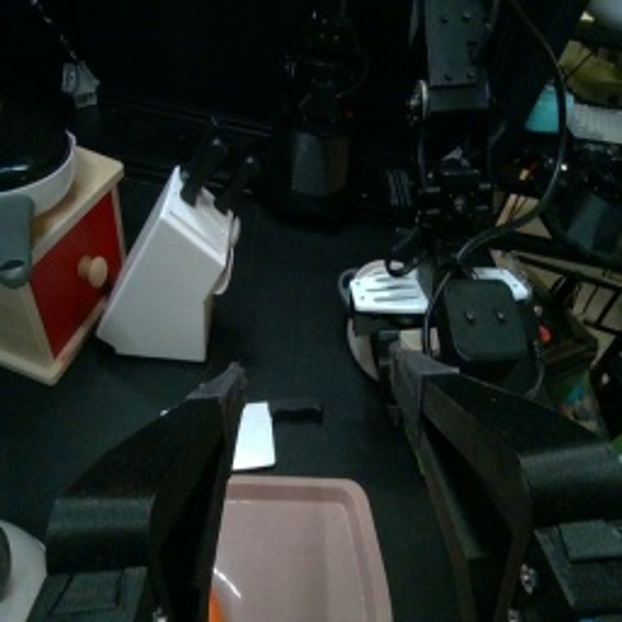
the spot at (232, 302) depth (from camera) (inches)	20
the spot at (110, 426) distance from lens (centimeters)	38
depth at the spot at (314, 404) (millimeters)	424
